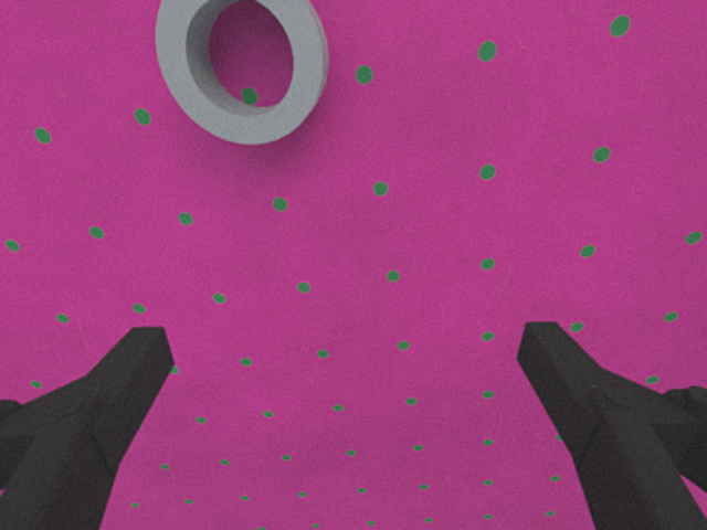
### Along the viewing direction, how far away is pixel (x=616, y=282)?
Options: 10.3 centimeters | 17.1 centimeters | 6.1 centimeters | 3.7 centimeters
17.1 centimeters

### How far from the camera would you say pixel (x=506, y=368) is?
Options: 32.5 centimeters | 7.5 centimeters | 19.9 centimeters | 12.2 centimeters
19.9 centimeters

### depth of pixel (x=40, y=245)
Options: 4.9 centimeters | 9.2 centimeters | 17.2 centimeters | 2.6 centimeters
17.2 centimeters

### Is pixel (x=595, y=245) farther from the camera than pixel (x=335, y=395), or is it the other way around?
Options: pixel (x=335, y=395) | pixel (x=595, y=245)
pixel (x=335, y=395)

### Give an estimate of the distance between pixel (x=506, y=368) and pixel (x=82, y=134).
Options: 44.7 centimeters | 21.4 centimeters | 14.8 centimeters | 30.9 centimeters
21.4 centimeters

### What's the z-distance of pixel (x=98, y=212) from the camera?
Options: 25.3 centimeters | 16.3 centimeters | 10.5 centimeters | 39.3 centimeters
16.3 centimeters

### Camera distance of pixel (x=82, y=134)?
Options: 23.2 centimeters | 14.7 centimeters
14.7 centimeters

